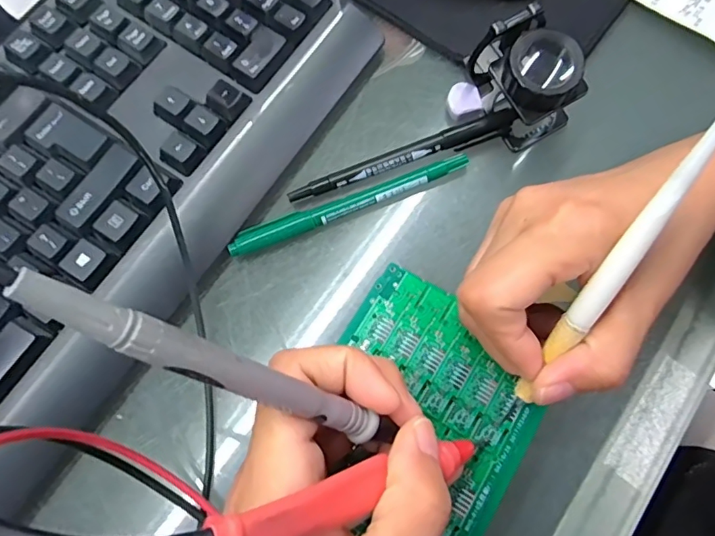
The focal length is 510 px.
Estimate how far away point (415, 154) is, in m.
0.286
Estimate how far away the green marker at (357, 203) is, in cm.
28.3
